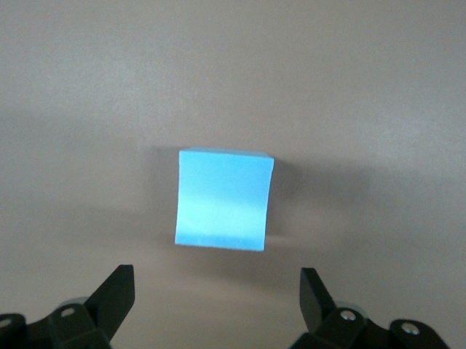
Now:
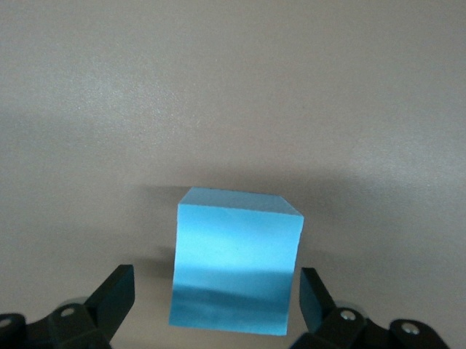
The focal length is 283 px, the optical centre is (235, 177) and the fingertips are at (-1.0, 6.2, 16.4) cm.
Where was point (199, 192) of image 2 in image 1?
[197, 148]
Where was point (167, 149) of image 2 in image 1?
[172, 116]
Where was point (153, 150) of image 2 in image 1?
[160, 117]
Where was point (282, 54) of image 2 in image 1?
[263, 34]
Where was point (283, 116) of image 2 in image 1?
[265, 86]
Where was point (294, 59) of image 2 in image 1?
[274, 38]
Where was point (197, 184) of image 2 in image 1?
[197, 144]
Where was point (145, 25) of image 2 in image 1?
[150, 15]
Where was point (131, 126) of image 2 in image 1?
[142, 98]
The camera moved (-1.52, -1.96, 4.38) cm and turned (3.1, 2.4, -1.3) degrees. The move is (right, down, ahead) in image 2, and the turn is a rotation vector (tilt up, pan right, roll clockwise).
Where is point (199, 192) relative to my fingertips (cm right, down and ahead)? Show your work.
In image 1: (197, 148)
Lens distortion: small
Without the rotation = (197, 148) rotated by (-3.1, -2.4, 1.3) degrees = (186, 162)
Shift in y = 162 - 192 = -30 px
Pixels from centre = 162 - 177 = -15 px
Depth = (focal length * move down - pixels from centre * move ahead) / shift = (283 * (-1.96) - (-15) * 4.38) / (-30) = (-554.68 - (-65.7)) / (-30) = -488.98 / (-30) = 16.3 cm
Right of the camera = (x - centre x) * depth / focal length = (199 - 235) * 16.3 / 283 = -2.1 cm
Down from the camera = (y - centre y) * depth / focal length = (192 - 177) * 16.3 / 283 = 0.9 cm
From the fingertips = (right, down, depth) - fingertips = (-2.1, 0.9, 16.3) - (-1.0, 6.2, 16.4) = (-1.1, -5.3, -0.1) cm
Between the fingers? no
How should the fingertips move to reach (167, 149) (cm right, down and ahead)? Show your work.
In image 1: (172, 116)
Lens distortion: small
Without the rotation = (172, 116) rotated by (-3.1, -2.4, 1.3) degrees = (161, 130)
Shift in y = 130 - 149 = -19 px
Pixels from centre = 130 - 177 = -47 px
Depth = (focal length * move down - pixels from centre * move ahead) / shift = (283 * (-1.96) - (-47) * 4.38) / (-19) = (-554.68 - (-205.86)) / (-19) = -348.82 / (-19) = 18.4 cm
Right of the camera = (x - centre x) * depth / focal length = (167 - 235) * 18.4 / 283 = -4.4 cm
Down from the camera = (y - centre y) * depth / focal length = (149 - 177) * 18.4 / 283 = -1.8 cm
From the fingertips = (right, down, depth) - fingertips = (-4.4, -1.8, 18.4) - (-1.0, 6.2, 16.4) = (-3.4, -8.0, 2.0) cm
Between the fingers? no
